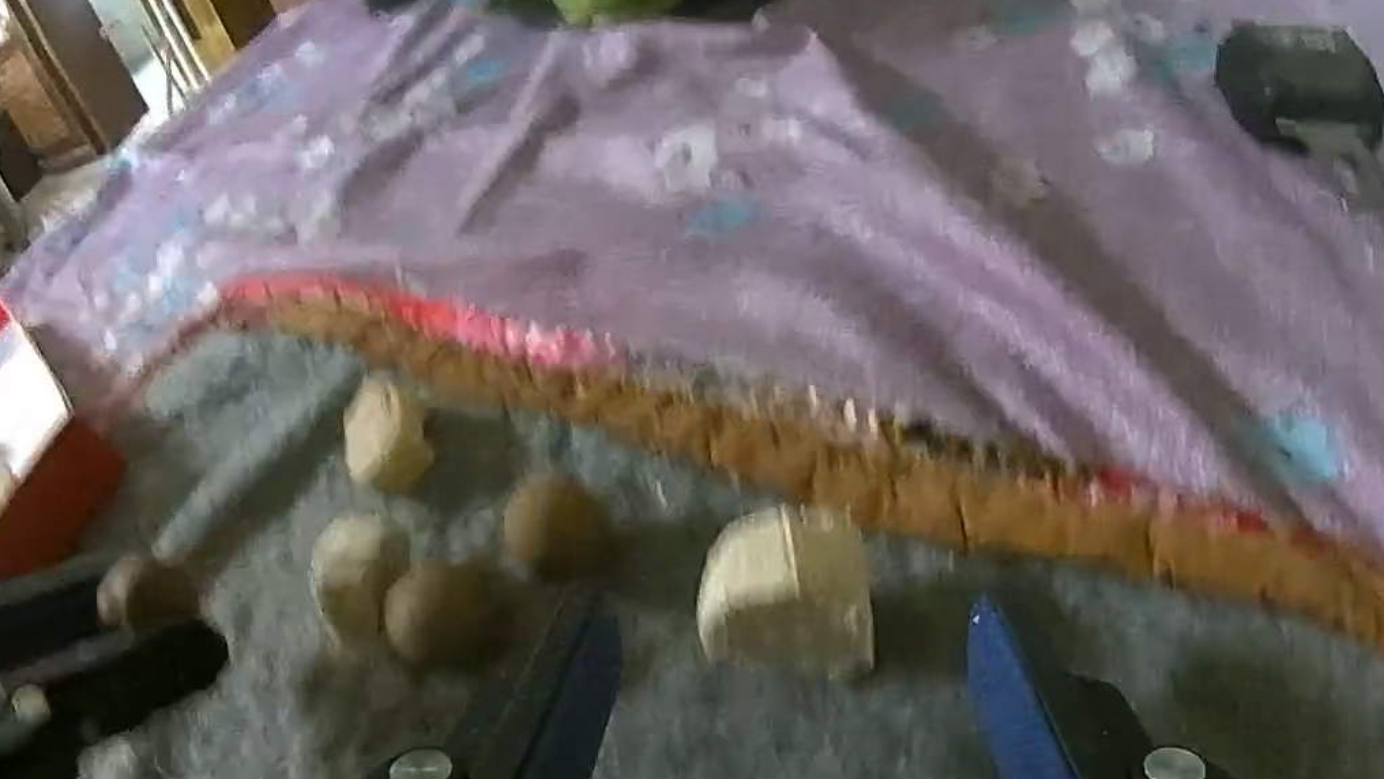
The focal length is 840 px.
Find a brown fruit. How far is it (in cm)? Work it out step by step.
Location: (556, 530)
Opposite edges: (513, 496), (602, 563)
Apparent size = sqrt((602 - 513)**2 + (563 - 496)**2) = 111 px
Real size ~ 2.2 cm
Depth = focal length * real size / apparent size = 840 * 2.2 / 111 = 16.6 cm
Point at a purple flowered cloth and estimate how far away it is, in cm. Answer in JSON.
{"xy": [995, 56], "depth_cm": 27.4}
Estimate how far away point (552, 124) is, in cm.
29.1
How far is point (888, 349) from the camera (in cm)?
18.9
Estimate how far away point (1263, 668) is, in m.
0.120
